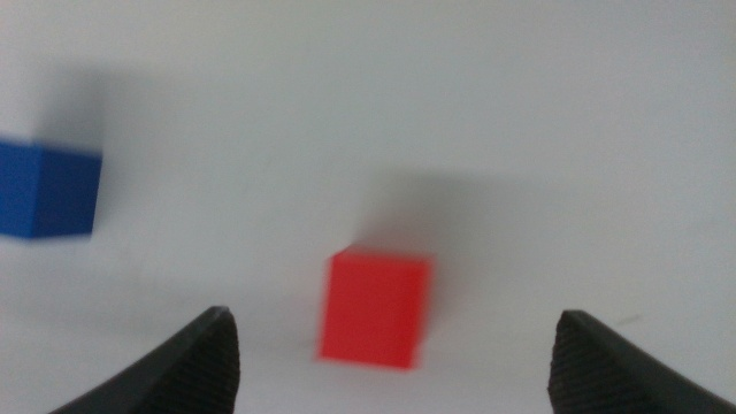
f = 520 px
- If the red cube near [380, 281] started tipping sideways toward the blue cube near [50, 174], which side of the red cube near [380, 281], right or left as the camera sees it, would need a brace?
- left
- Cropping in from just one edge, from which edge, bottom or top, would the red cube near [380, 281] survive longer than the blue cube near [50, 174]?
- top
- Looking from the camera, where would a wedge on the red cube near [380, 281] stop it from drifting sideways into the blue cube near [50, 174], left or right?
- left
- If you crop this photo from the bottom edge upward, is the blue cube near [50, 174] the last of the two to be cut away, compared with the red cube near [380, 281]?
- yes
